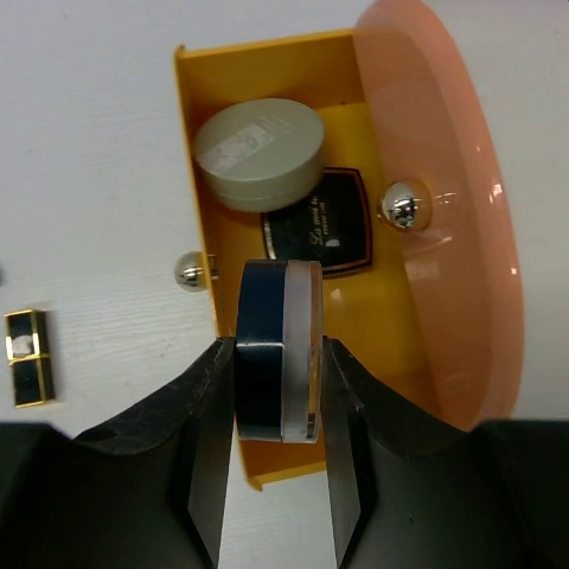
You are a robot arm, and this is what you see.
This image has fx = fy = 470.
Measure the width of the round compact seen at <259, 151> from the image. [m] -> About 0.071 m
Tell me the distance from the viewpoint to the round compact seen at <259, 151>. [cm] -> About 25.9 cm
